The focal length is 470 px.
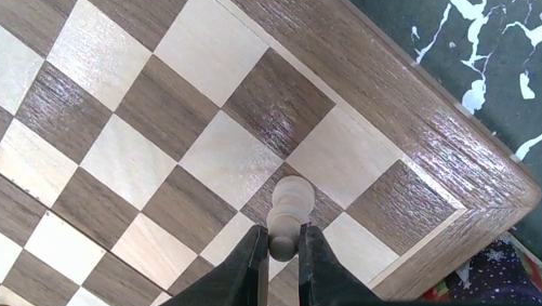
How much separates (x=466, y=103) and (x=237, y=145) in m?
0.092

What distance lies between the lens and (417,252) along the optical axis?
18.3 centimetres

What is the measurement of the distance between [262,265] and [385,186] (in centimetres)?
7.0

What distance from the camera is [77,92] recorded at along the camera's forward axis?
0.185 metres

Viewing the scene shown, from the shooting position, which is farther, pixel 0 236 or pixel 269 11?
pixel 0 236

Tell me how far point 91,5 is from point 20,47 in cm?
3.4

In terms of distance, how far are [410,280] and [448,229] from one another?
0.028 m

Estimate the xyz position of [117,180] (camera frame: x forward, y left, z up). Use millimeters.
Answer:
(197, 62, -11)

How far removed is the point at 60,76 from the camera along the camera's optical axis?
184 millimetres

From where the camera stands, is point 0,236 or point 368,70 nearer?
point 368,70

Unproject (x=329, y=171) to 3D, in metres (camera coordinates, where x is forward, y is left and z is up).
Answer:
(0.177, -0.022, -0.007)

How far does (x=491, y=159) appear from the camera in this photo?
0.533 feet

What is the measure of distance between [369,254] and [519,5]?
10.9 cm

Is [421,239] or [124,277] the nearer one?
[421,239]

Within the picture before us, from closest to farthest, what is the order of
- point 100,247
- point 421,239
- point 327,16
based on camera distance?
point 327,16
point 421,239
point 100,247

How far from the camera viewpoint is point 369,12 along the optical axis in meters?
0.176

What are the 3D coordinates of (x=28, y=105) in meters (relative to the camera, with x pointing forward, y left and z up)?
(0.191, 0.094, 0.018)

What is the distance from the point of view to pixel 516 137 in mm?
182

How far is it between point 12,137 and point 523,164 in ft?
0.665

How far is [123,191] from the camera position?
19.9cm

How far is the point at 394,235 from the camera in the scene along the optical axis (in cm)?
18.2

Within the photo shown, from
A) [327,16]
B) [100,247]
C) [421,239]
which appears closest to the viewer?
[327,16]

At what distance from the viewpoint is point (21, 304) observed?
0.237m
